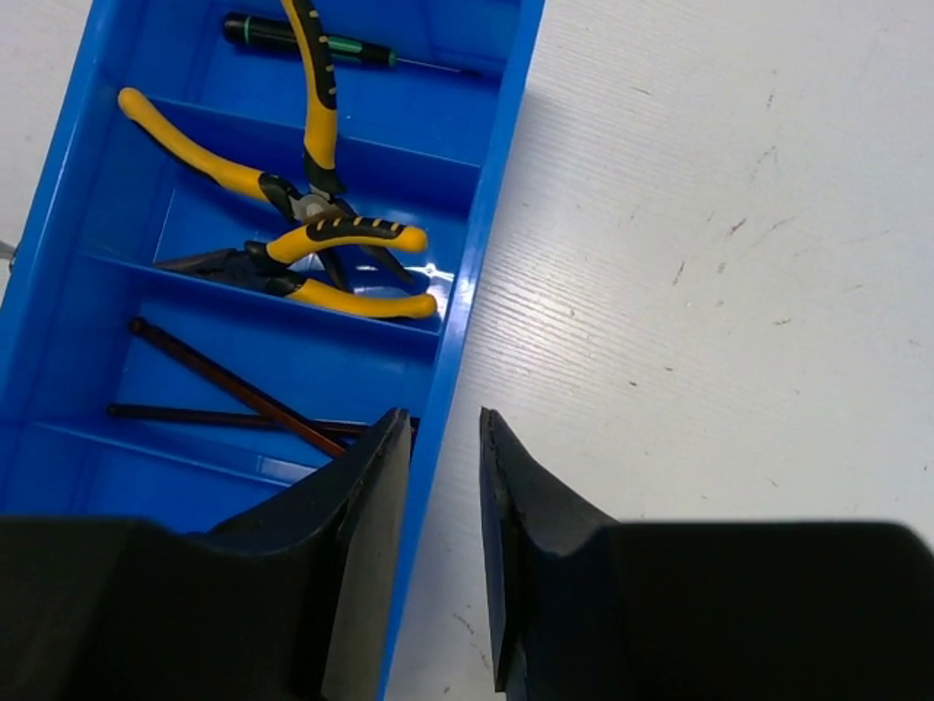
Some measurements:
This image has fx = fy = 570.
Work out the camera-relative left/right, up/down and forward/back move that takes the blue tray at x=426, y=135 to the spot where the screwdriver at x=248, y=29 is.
Left: 0.100 m, up: 0.056 m, back: 0.011 m

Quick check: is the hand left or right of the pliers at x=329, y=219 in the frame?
Right

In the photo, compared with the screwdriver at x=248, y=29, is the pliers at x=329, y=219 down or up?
Down

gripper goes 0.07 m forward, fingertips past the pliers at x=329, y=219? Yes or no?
No

